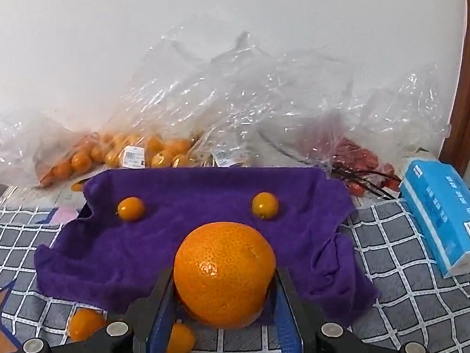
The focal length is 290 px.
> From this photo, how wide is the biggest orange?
I'd say 0.037 m.
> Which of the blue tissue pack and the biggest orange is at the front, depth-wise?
The biggest orange.
